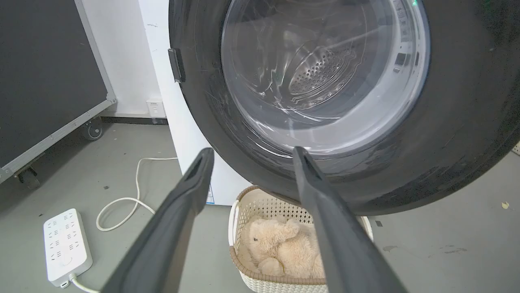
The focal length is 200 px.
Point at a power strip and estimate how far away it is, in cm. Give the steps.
Position in the image: (67, 251)
Opposite edges: (45, 254), (87, 243)
Apparent size = sqrt((87 - 45)^2 + (254 - 243)^2) = 43 px
Physical size ≈ 11.0 cm
Depth = focal length * physical size / apparent size = 200 * 11.0 / 43 = 51.2 cm
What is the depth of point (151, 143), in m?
0.987
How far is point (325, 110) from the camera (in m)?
0.457
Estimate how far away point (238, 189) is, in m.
0.583
